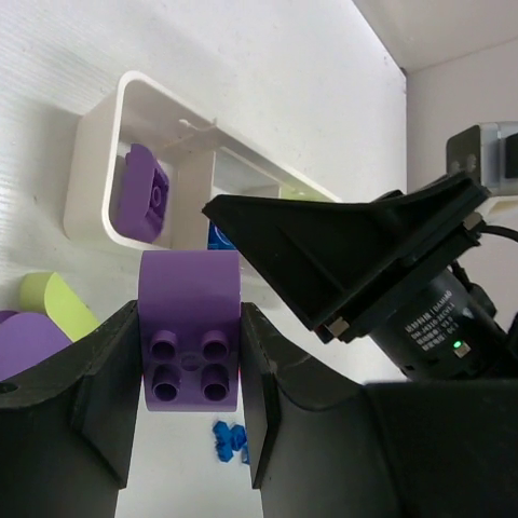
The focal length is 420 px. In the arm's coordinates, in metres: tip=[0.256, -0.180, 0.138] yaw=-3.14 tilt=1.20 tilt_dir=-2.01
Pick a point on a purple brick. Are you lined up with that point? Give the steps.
Purple brick: pixel (189, 290)
Where the gripper would land if lowered straight down: (54, 312)
Gap right in the image ≈ -0.015 m (as if seen from straight overhead; perspective puts the point's pixel right of the landing spot)
Gap up in the image ≈ 0.006 m
Image right, in the arm's axes = (cos(yaw), sin(yaw)) = (cos(-3.14), sin(-3.14)) = (-1.000, -0.002)
Image up, in the arm's axes = (-sin(yaw), cos(yaw)) = (0.002, -1.000)
Move = gap right × image right + gap up × image up = -0.015 × (-1.000, -0.002) + 0.006 × (0.002, -1.000) = (0.015, -0.006) m
Goal = tip + move = (0.256, -0.180) + (0.015, -0.006) = (0.271, -0.186) m
Length of the move = √(0.015² + (-0.006)²) = 0.016 m
Lined up (within 0.02 m)? 0.016 < 0.02, so yes
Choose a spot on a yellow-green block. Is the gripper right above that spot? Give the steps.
Yellow-green block: pixel (45, 294)
Where the gripper would land if lowered straight down: (54, 312)
Gap right in the image ≈ -0.005 m
Gap up in the image ≈ 0.010 m
Image right, in the arm's axes = (cos(yaw), sin(yaw)) = (cos(-3.14), sin(-3.14)) = (-1.000, -0.002)
Image up, in the arm's axes = (-sin(yaw), cos(yaw)) = (0.002, -1.000)
Move = gap right × image right + gap up × image up = -0.005 × (-1.000, -0.002) + 0.010 × (0.002, -1.000) = (0.005, -0.010) m
Goal = tip + move = (0.256, -0.180) + (0.005, -0.010) = (0.261, -0.190) m
Length of the move = √(0.005² + (-0.010)²) = 0.011 m
Lined up (within 0.02 m)? 0.011 < 0.02, so yes
